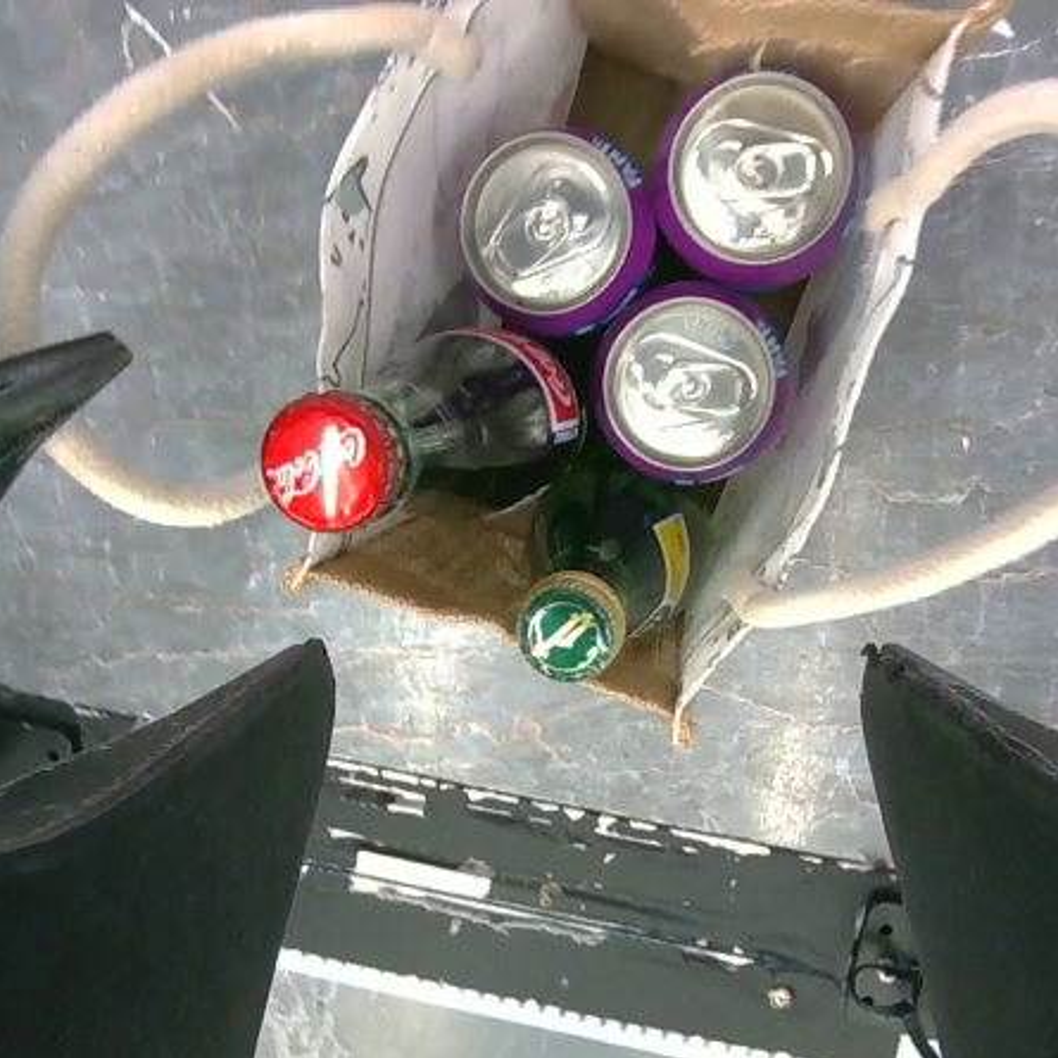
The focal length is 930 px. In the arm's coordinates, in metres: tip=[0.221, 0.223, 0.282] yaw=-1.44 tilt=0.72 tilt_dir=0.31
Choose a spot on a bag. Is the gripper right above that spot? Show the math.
Bag: pixel (602, 65)
Spot straight below the gripper: (668, 540)
Gap right in the image ≈ -0.037 m
Gap up in the image ≈ 0.173 m
Image right, in the arm's axes = (cos(yaw), sin(yaw)) = (cos(-1.44), sin(-1.44)) = (0.130, -0.991)
Image up, in the arm's axes = (-sin(yaw), cos(yaw)) = (0.991, 0.130)
Move = gap right × image right + gap up × image up = -0.037 × (0.130, -0.991) + 0.173 × (0.991, 0.130) = (0.167, 0.059) m
Goal = tip + move = (0.221, 0.223) + (0.167, 0.059) = (0.388, 0.282) m
Distance to move = √(0.167² + 0.059²) = 0.177 m
Lined up (within 0.02 m)? 0.177 ≥ 0.02, so no
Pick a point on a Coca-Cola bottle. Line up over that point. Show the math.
Coca-Cola bottle: pixel (471, 414)
Spot straight below the gripper: (668, 540)
Gap right in the image ≈ -0.046 m
Gap up in the image ≈ 0.039 m
Image right, in the arm's axes = (cos(yaw), sin(yaw)) = (cos(-1.44), sin(-1.44)) = (0.130, -0.991)
Image up, in the arm's axes = (-sin(yaw), cos(yaw)) = (0.991, 0.130)
Move = gap right × image right + gap up × image up = -0.046 × (0.130, -0.991) + 0.039 × (0.991, 0.130) = (0.033, 0.051) m
Goal = tip + move = (0.221, 0.223) + (0.033, 0.051) = (0.254, 0.274) m
Distance to move = √(0.033² + 0.051²) = 0.061 m
Lined up to begin with (within 0.02 m)? 0.061 ≥ 0.02, so no
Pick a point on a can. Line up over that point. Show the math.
Can: pixel (555, 212)
Spot straight below the gripper: (668, 540)
Gap right in the image ≈ -0.037 m
Gap up in the image ≈ 0.101 m
Image right, in the arm's axes = (cos(yaw), sin(yaw)) = (cos(-1.44), sin(-1.44)) = (0.130, -0.991)
Image up, in the arm's axes = (-sin(yaw), cos(yaw)) = (0.991, 0.130)
Move = gap right × image right + gap up × image up = -0.037 × (0.130, -0.991) + 0.101 × (0.991, 0.130) = (0.095, 0.050) m
Goal = tip + move = (0.221, 0.223) + (0.095, 0.050) = (0.316, 0.273) m
Distance to move = √(0.095² + 0.050²) = 0.107 m
Lined up to begin with (within 0.02 m)? 0.107 ≥ 0.02, so no
